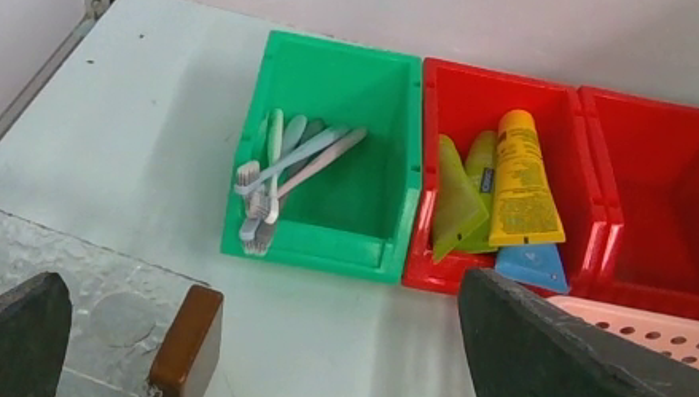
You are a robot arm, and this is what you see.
From this vantage point, how far off is the red bin at pixel (422,265) in inches? about 17.9 inches
From this vantage point, how far off is the green bin at pixel (322,251) in inches? about 17.7 inches
From this vantage point, how far off is the spot at (559,295) in inches? about 17.5 inches
From this vantage point, how far off is the spot at (97,5) in inches? about 27.0 inches
From this vantage point, how far off is the spot at (624,145) in inches? about 22.8 inches
From this vantage point, how far off is the spot at (620,99) in inches? about 21.7 inches
